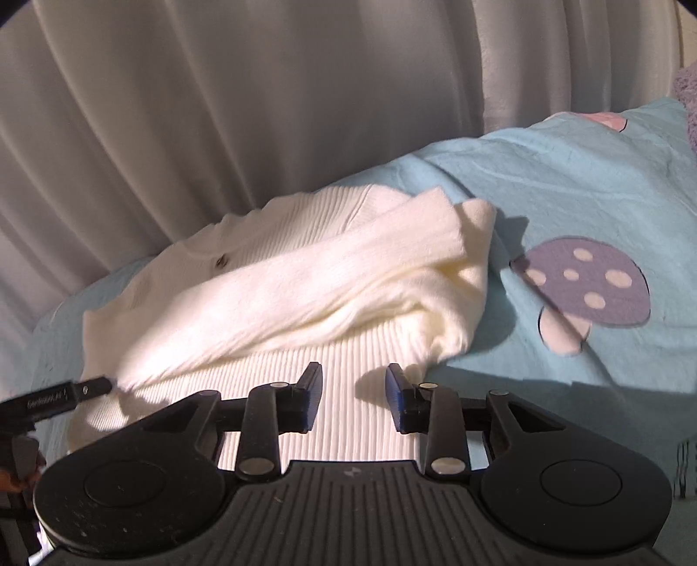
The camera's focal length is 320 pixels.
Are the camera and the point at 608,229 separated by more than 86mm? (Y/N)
Y
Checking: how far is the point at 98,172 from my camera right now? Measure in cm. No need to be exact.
I'd say 36cm.
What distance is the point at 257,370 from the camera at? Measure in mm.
That's 223mm.
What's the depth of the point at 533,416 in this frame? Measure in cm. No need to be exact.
About 7cm.
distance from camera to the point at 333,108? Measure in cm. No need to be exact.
38cm, roughly.
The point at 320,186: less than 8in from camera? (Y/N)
N
